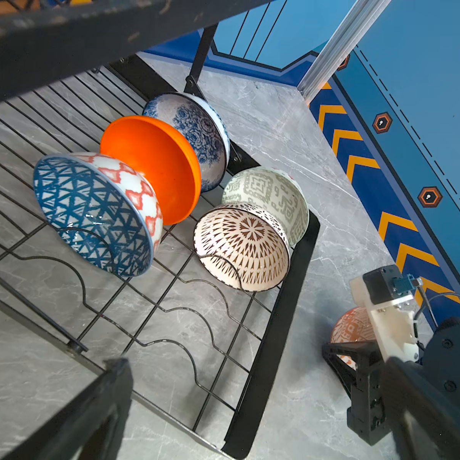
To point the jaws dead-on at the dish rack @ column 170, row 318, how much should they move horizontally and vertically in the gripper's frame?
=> Left by 9.6 cm, then down by 12.6 cm
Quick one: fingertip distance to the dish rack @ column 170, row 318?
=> 22.0 cm
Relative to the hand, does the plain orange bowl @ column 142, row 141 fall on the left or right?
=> Left
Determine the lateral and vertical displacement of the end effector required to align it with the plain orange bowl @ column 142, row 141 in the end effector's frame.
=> Left by 11.8 cm, then up by 4.1 cm
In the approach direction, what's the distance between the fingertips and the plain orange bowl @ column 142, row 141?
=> 21.7 cm
